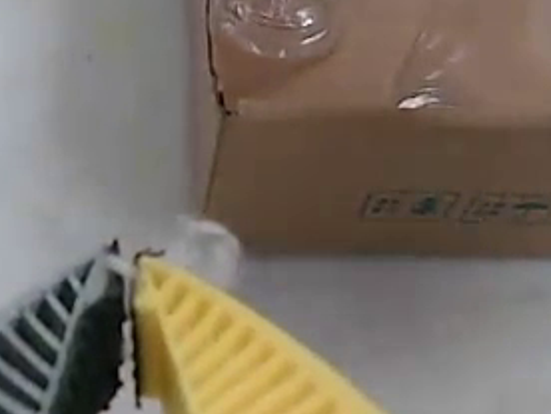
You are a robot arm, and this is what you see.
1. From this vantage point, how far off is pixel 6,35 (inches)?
10.8 inches
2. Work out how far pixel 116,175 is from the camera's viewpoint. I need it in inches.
10.0 inches
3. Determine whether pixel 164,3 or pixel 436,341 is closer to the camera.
pixel 436,341
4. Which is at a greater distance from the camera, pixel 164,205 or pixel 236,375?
pixel 164,205
